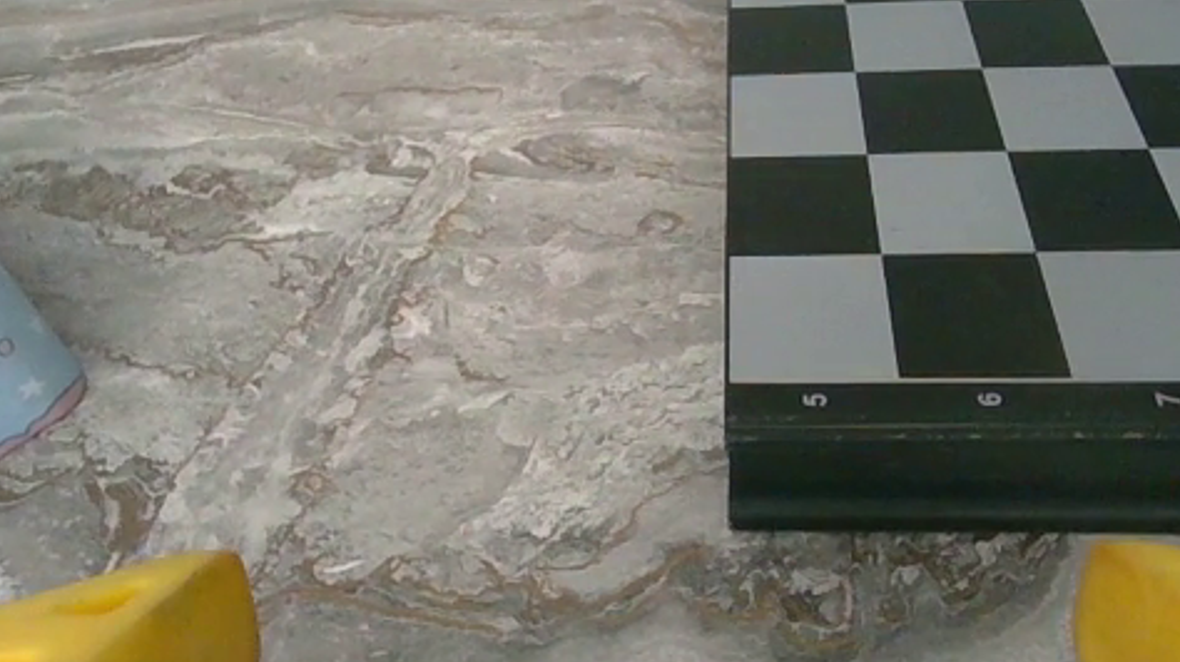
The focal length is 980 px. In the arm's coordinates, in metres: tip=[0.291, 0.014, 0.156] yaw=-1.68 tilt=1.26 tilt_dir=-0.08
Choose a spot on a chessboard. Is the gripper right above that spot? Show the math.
Chessboard: pixel (1026, 128)
Spot straight below the gripper: below the picture
Offset right in the picture ≈ 0.100 m
Offset up in the picture ≈ 0.185 m
Picture right, in the arm's axes = (cos(yaw), sin(yaw)) = (cos(-1.68), sin(-1.68)) = (-0.109, -0.994)
Picture up, in the arm's axes = (-sin(yaw), cos(yaw)) = (0.994, -0.109)
Move = offset right × picture right + offset up × picture up = 0.100 × (-0.109, -0.994) + 0.185 × (0.994, -0.109) = (0.173, -0.120) m
Target = tip + move = (0.291, 0.014) + (0.173, -0.120) = (0.464, -0.106) m
Length of the move = √(0.173² + (-0.120)²) = 0.211 m
Lined up (within 0.02 m)? 0.211 ≥ 0.02, so no
